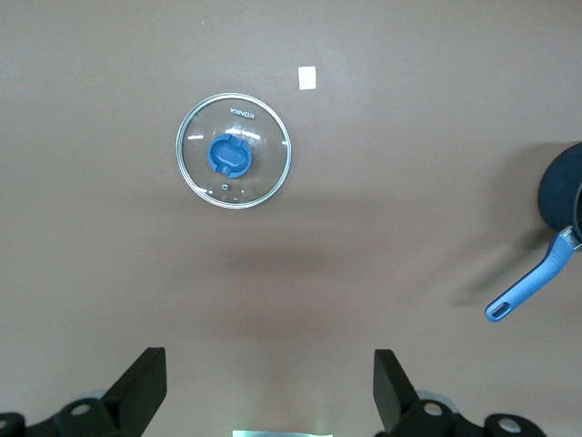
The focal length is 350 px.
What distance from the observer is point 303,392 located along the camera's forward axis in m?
0.647

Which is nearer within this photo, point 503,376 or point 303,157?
point 303,157

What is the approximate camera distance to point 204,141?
52.8 centimetres

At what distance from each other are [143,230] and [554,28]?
2.223 ft

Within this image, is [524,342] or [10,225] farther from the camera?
[524,342]

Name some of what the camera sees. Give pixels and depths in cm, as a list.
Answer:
- small white tag [308, 78]: 50.8 cm

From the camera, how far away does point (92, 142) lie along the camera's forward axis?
52.4 centimetres

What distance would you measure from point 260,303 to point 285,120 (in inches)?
11.87

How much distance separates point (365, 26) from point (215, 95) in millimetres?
232

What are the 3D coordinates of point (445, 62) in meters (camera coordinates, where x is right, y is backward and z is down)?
(0.219, -0.506, -0.231)

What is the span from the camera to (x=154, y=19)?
1.585 feet

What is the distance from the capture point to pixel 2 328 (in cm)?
60.0

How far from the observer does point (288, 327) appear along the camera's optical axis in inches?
24.08

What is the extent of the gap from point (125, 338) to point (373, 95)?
574 millimetres

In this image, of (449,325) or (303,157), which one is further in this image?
(449,325)

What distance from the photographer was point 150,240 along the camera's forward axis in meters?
0.566

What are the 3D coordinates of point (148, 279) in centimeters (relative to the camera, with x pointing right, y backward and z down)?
(-24.1, -58.3, 9.4)

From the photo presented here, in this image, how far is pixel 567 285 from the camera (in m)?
0.603
